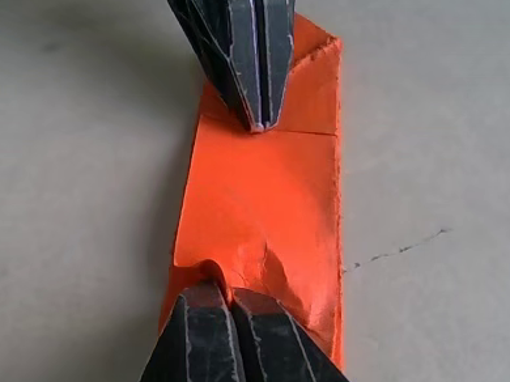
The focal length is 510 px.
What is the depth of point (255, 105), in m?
0.127
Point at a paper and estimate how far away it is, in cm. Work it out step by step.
Pixel: (262, 209)
Opposite edges: (189, 169), (340, 195)
Span in pixels = sqrt((340 - 189)**2 + (195 - 169)**2) = 153 px
Real span ~ 3.7 cm
Depth = focal length * real span / span in pixels = 510 * 3.7 / 153 = 12.3 cm
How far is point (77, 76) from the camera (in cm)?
14.9
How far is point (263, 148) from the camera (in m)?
0.129
